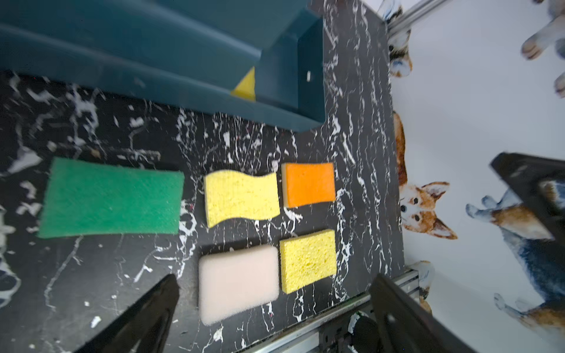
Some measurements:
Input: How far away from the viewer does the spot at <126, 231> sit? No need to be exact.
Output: 21 centimeters
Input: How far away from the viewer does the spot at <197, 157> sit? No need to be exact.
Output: 27 centimeters
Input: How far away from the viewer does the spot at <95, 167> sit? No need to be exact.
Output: 20 centimeters
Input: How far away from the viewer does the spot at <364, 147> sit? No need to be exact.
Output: 49 centimeters
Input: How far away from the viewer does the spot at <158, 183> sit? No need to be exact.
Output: 23 centimeters
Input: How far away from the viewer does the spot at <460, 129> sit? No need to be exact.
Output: 52 centimeters
